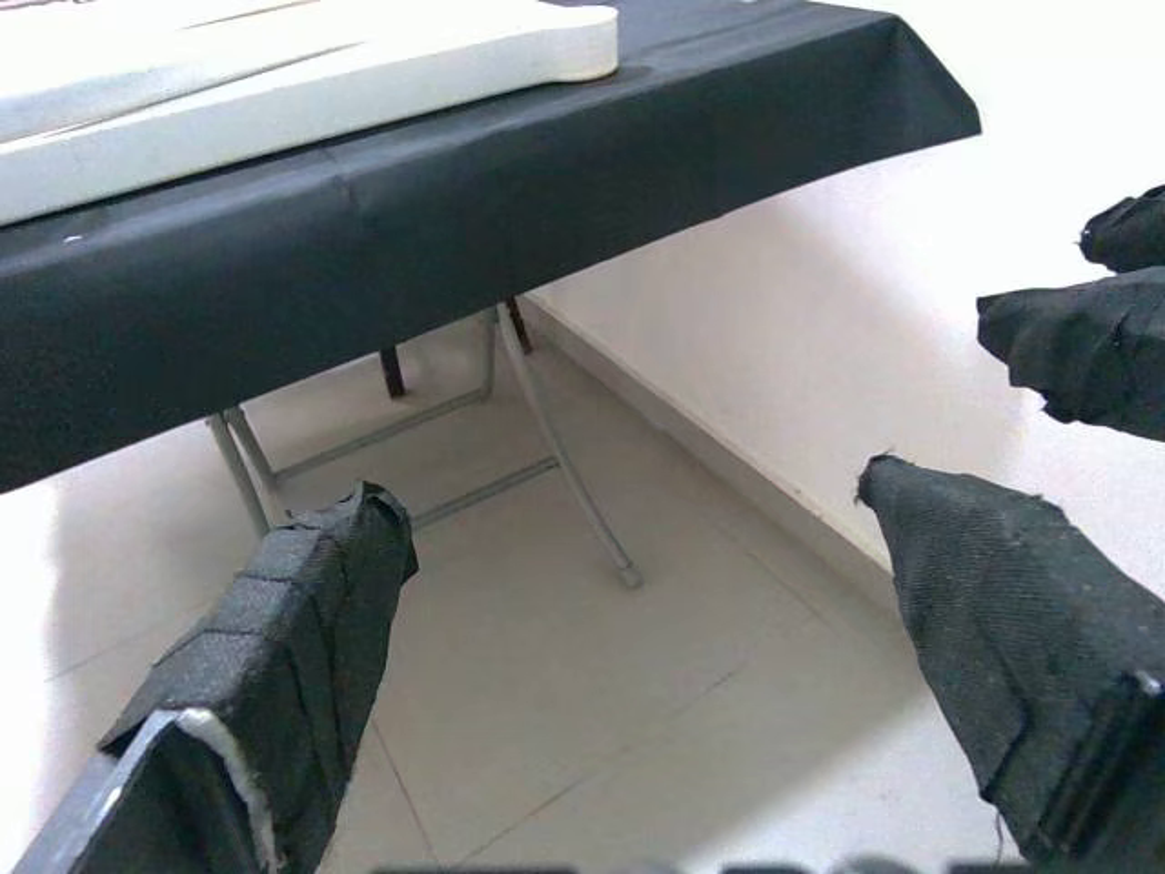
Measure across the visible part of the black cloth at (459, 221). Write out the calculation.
Real size: about 12.6 cm
Opposite edges: (421, 116), (489, 303)
Size in the image = sqrt((489 - 421)^2 + (303 - 116)^2) = 199 px
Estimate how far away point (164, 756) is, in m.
0.058
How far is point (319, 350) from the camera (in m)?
0.452
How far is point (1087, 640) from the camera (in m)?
0.063
